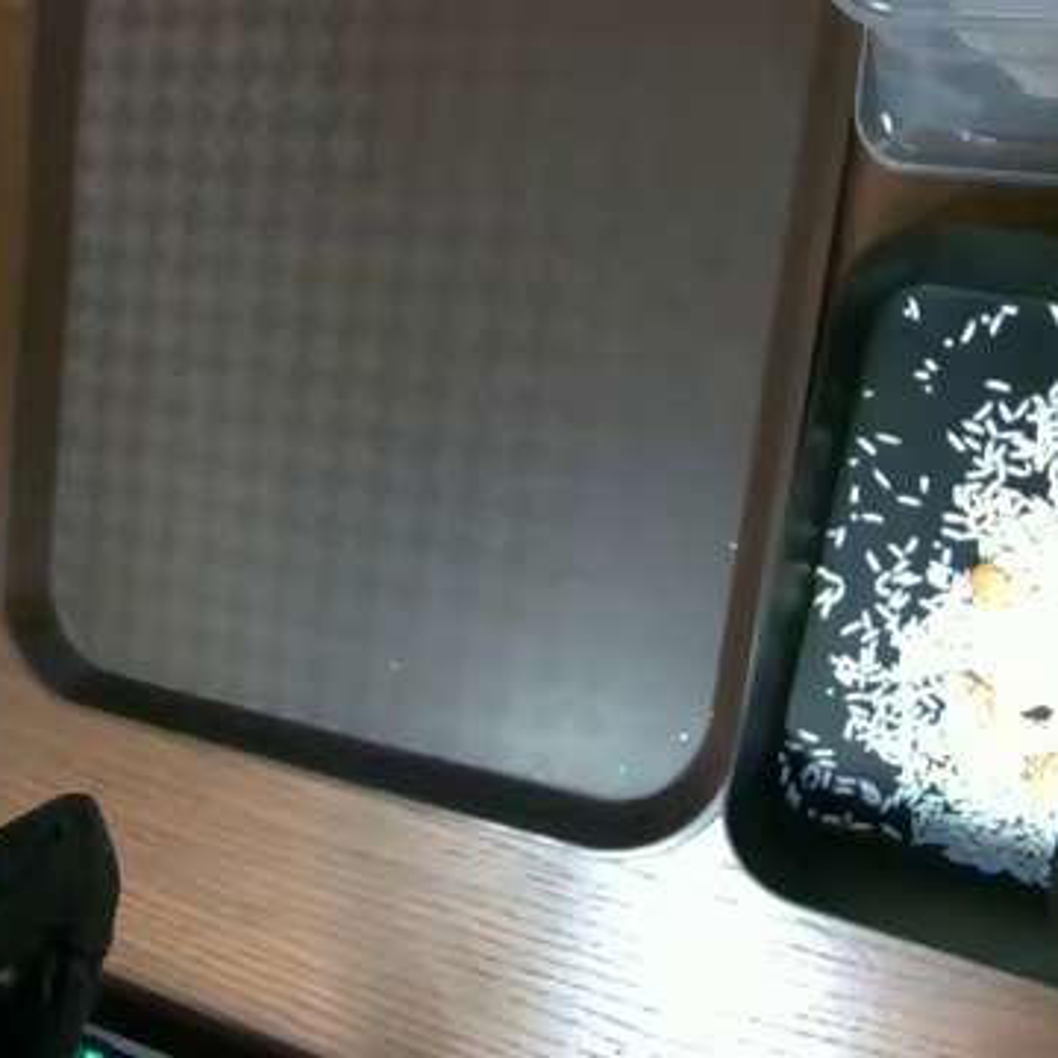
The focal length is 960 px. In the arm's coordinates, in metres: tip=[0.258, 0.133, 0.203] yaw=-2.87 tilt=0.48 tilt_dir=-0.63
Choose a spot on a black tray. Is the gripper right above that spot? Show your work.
Black tray: pixel (418, 339)
Going straight down, the gripper lands at: (773, 606)
Error right in the picture ≈ -0.121 m
Error up in the picture ≈ 0.084 m
Picture right, in the arm's axes = (cos(yaw), sin(yaw)) = (cos(-2.87), sin(-2.87)) = (-0.963, -0.268)
Picture up, in the arm's axes = (-sin(yaw), cos(yaw)) = (0.268, -0.963)
Move = error right × picture right + error up × picture up = -0.121 × (-0.963, -0.268) + 0.084 × (0.268, -0.963) = (0.139, -0.048) m
New position = tip + move = (0.258, 0.133) + (0.139, -0.048) = (0.397, 0.085) m
Length of the move = √(0.139² + (-0.048)²) = 0.147 m
Lined up (within 0.02 m)? 0.147 ≥ 0.02, so no
